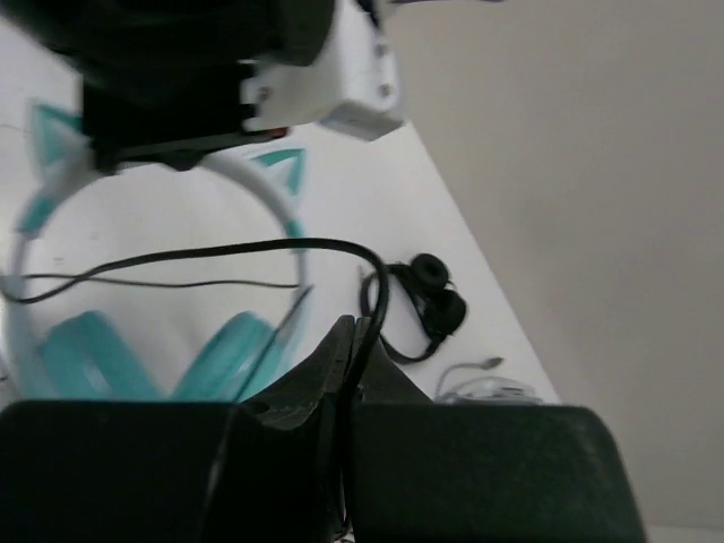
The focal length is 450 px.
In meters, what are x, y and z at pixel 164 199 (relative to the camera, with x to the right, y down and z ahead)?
(-0.237, -0.078, 0.504)

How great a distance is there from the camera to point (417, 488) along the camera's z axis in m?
0.030

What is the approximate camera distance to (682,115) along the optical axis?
586mm

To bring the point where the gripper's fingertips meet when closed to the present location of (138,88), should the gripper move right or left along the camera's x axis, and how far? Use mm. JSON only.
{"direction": "left", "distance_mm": 88}

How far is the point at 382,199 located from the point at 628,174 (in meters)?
0.372

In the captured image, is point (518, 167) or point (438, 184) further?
point (438, 184)

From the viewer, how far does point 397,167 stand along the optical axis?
79.3 centimetres

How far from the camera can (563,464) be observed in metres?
0.031

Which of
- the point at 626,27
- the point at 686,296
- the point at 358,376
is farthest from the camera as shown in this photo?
the point at 686,296

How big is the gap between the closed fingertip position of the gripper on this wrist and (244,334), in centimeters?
16.6

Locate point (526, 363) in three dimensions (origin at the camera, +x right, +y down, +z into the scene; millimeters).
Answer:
(287, 177, 821)

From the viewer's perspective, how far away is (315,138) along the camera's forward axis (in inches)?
27.10

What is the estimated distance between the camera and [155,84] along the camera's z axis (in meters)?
0.179

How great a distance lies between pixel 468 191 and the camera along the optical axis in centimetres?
83.7

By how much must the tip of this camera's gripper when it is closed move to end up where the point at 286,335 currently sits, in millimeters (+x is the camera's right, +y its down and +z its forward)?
(-54, 28, 162)

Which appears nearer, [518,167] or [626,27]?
[626,27]

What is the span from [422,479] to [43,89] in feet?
1.945

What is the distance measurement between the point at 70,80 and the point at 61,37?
44.2 centimetres

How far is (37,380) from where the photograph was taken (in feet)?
0.772

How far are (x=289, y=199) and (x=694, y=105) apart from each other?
56.9cm

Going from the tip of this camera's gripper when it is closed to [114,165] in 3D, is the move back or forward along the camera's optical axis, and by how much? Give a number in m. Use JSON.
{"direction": "forward", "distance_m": 0.067}

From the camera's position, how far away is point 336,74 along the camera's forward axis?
18.2cm

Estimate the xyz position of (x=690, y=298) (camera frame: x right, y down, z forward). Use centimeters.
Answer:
(46.9, 4.4, 64.6)

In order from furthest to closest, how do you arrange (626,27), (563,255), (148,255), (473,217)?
(473,217), (563,255), (626,27), (148,255)

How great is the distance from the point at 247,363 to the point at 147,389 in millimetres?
59

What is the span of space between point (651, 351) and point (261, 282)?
61.7 cm

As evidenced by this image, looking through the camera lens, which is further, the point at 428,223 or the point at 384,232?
the point at 428,223
